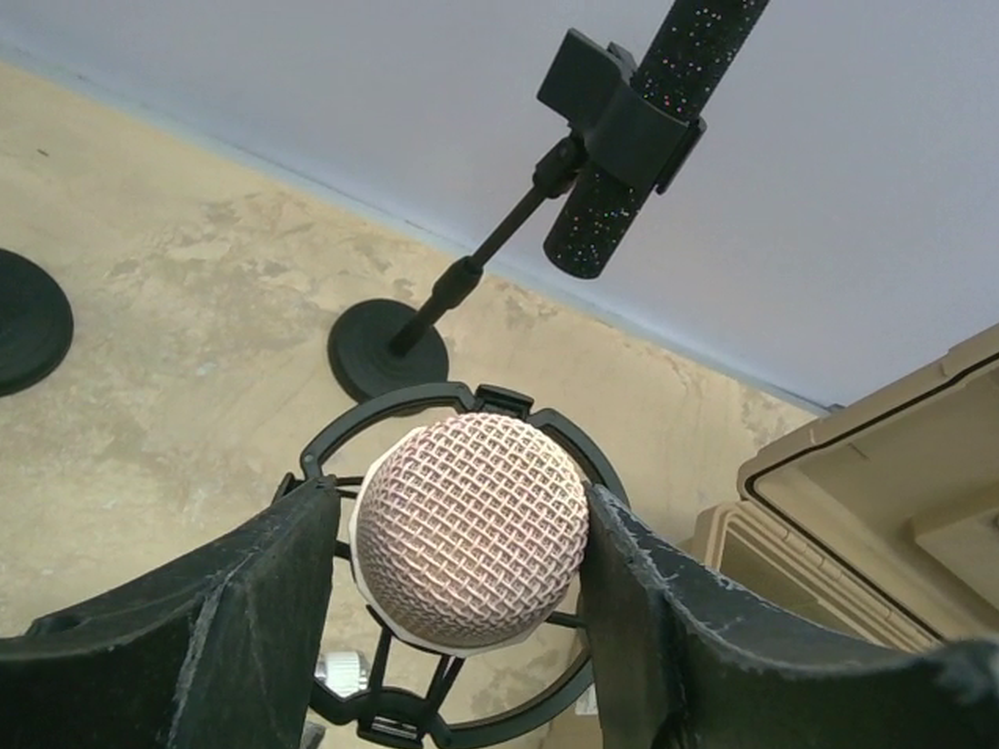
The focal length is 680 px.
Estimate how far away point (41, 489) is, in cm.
41.8
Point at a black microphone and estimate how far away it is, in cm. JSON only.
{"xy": [702, 32], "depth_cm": 30.9}
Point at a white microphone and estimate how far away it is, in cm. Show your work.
Pixel: (472, 517)
Endpoints: (436, 651), (499, 416)
Apparent size = sqrt((499 - 436)^2 + (651 - 416)^2) = 243 px
Actual size ≈ 4.5 cm
Distance from the camera = focal length * actual size / apparent size = 680 * 4.5 / 243 = 12.6 cm
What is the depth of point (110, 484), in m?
0.440
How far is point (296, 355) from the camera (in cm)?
55.0
